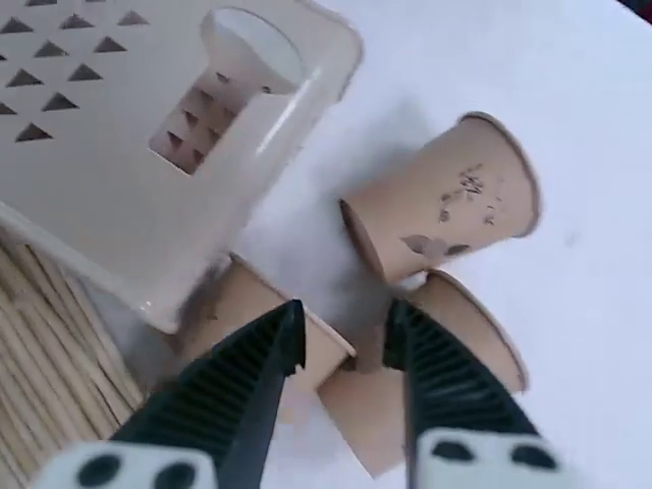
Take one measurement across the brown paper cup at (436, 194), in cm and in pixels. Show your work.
Real size ≈ 5.5 cm
Edge pixels: (413, 161), (475, 249)
Apparent size = √((475 − 413)² + (249 − 161)²) = 108 px
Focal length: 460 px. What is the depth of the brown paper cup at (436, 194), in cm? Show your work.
Depth = focal length × real size / apparent size = 460 × 5.5 / 108 = 23.4 cm
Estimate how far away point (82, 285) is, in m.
0.238
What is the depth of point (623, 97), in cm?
32.4
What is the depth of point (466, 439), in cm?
7.9
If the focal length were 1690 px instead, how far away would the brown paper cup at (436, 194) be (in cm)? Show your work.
Depth = focal length × real size / apparent size = 1690 × 5.5 / 108 = 86.1 cm
